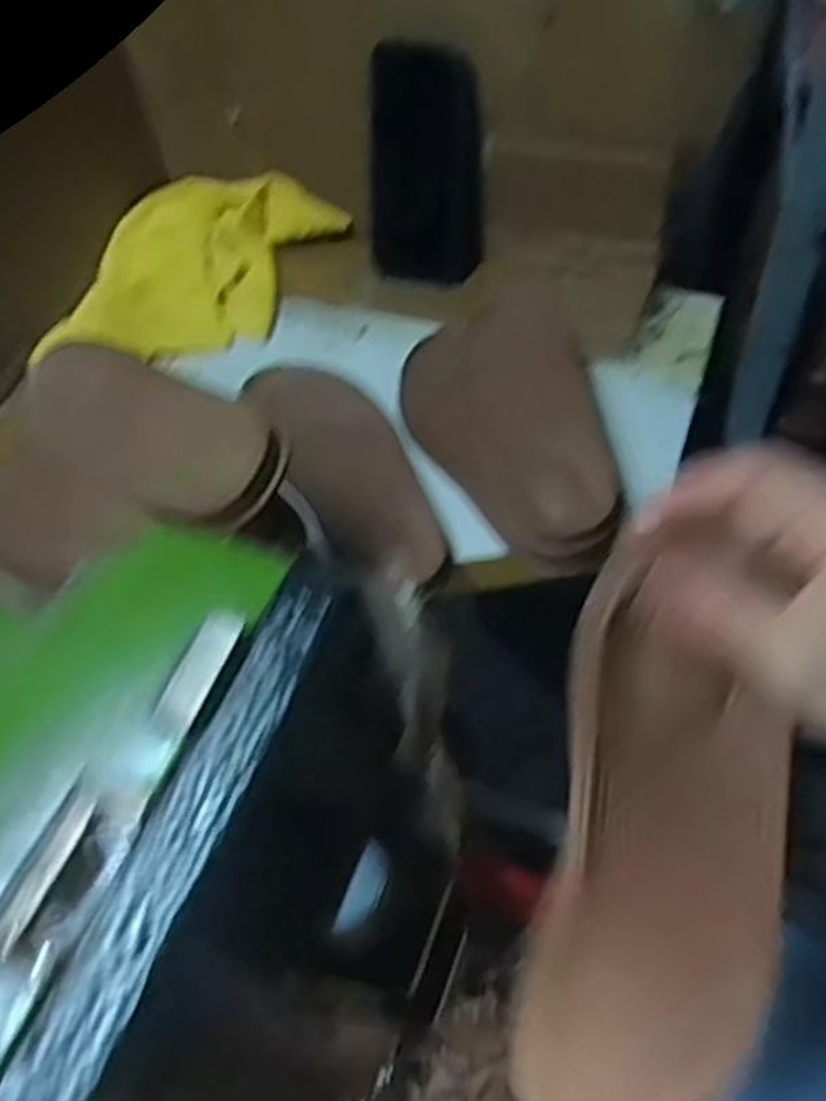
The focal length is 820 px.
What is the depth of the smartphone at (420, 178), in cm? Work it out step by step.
Edges: (426, 42), (424, 285)
Physical span across the line of sight ≈ 19.9 cm
Span in the image = √((426 − 424)² + (285 − 42)²) = 243 px
Distance from the camera = focal length × physical span ÷ span in the image = 820 × 19.9 ÷ 243 = 67.2 cm
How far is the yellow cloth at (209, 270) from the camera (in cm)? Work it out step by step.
Edges: (29, 361), (351, 221)
Physical span across the line of sight ≈ 30.3 cm
Span in the image = √((351 − 29)² + (361 − 221)²) = 351 px
Distance from the camera = focal length × physical span ÷ span in the image = 820 × 30.3 ÷ 351 = 70.8 cm
